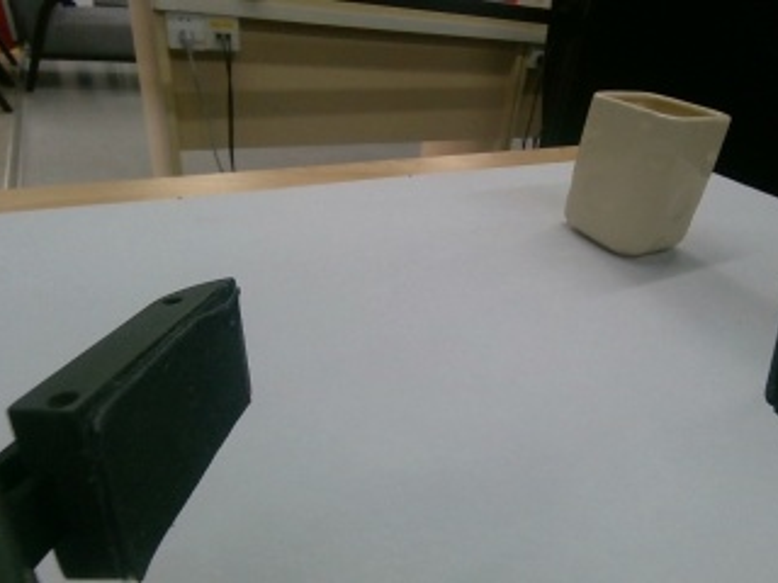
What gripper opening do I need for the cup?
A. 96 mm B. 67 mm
A
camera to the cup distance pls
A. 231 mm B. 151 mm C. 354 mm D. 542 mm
C
